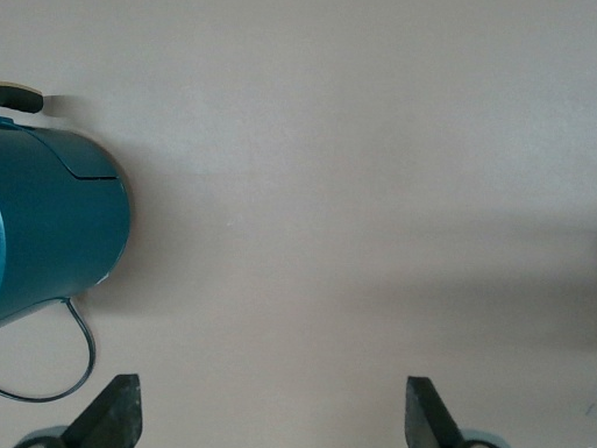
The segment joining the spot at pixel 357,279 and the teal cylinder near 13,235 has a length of 40.8 cm.
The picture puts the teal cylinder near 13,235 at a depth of 39.1 cm.
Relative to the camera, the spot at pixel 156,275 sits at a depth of 63.6 cm.
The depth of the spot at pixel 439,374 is 62.9 cm.
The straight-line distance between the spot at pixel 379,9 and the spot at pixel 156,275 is 46.6 cm.
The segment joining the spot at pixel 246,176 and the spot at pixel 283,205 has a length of 6.4 cm.
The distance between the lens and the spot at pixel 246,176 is 61.5 cm.
